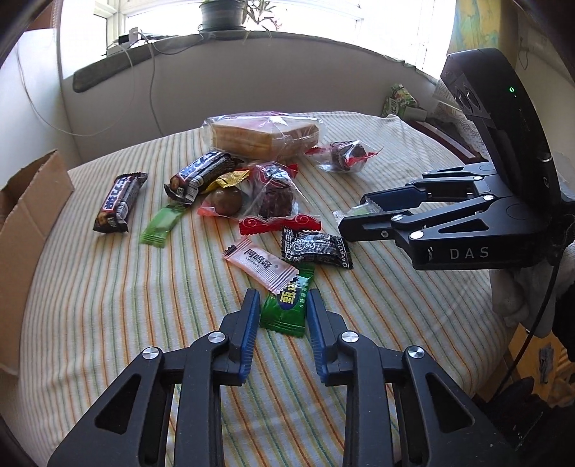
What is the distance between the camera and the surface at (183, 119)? approx. 0.536 m
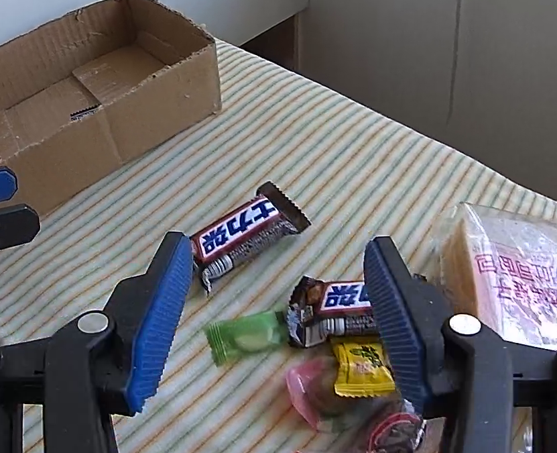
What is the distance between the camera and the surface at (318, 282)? approx. 0.227 m
